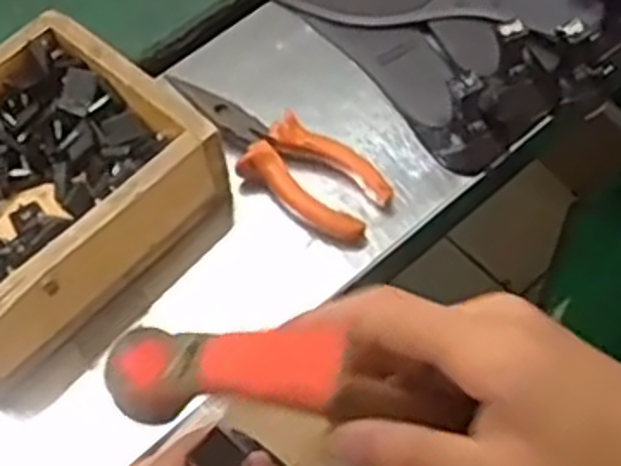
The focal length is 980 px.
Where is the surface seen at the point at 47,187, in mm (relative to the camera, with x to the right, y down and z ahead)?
(-153, -27, 568)

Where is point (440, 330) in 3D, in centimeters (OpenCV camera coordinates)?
(4.2, 3.1, 32.3)

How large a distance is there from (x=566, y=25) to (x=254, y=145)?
198 mm

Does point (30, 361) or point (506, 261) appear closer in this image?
point (30, 361)

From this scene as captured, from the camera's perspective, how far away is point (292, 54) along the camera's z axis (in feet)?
2.086

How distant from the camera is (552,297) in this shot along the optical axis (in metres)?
1.028

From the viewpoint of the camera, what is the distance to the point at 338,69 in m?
0.626

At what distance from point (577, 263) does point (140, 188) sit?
21.98 inches

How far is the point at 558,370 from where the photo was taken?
317 mm

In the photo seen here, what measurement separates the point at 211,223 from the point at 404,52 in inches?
6.65

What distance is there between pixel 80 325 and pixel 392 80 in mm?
245

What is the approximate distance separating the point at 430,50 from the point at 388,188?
10.6 cm

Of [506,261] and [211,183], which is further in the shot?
[506,261]

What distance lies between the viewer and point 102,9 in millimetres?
693

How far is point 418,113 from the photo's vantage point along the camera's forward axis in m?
0.595

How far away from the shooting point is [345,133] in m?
0.601

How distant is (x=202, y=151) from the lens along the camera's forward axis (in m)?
0.531

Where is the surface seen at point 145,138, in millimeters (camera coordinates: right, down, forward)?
(-95, -55, 563)

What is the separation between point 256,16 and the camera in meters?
0.649

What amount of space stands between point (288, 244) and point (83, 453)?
186 mm
